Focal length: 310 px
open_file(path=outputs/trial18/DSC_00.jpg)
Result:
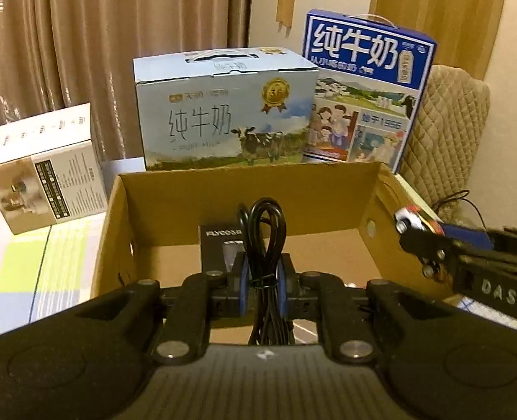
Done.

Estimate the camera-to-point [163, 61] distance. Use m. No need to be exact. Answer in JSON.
{"result_m": 0.41}
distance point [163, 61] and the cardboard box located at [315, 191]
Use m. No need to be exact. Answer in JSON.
{"result_m": 0.29}
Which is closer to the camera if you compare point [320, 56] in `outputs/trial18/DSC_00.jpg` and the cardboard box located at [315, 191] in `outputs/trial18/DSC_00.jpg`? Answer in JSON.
{"result": "cardboard box located at [315, 191] in `outputs/trial18/DSC_00.jpg`"}
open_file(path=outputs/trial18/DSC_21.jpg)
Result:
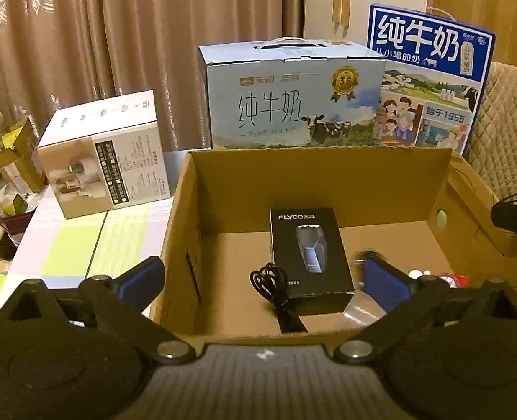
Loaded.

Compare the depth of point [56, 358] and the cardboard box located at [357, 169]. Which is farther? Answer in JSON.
{"result": "cardboard box located at [357, 169]"}
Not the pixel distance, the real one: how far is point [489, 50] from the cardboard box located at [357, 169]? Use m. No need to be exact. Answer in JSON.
{"result_m": 0.33}
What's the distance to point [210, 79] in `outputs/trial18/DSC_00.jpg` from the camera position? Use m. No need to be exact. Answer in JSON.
{"result_m": 0.38}
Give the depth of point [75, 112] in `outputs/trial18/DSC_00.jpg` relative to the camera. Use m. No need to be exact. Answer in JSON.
{"result_m": 0.42}
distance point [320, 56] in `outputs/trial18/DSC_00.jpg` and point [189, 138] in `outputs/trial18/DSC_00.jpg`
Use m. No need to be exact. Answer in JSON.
{"result_m": 0.26}
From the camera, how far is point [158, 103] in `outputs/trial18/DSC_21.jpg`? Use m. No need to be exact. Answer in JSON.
{"result_m": 1.28}
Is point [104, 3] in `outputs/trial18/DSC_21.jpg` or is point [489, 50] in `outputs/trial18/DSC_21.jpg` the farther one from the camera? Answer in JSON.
{"result": "point [104, 3] in `outputs/trial18/DSC_21.jpg`"}
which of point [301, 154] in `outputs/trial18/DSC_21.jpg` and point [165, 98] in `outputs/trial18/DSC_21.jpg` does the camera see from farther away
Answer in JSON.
{"result": "point [165, 98] in `outputs/trial18/DSC_21.jpg`"}
